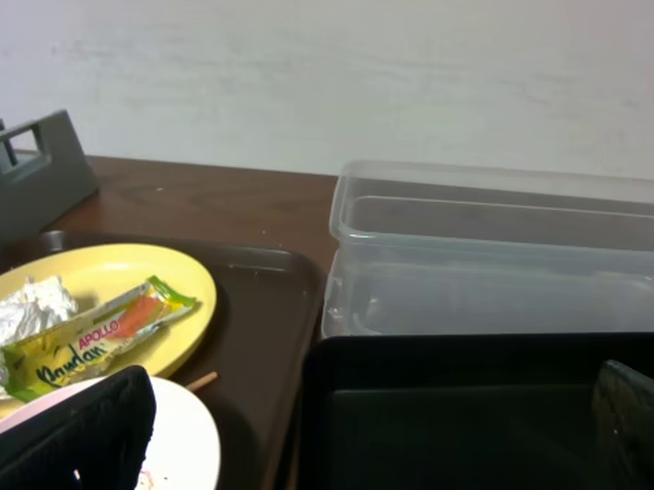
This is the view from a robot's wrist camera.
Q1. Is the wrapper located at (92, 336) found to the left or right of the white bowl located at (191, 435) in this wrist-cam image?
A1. left

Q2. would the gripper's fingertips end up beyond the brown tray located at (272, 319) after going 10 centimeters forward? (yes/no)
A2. no

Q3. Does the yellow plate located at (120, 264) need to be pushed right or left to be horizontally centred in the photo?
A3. right

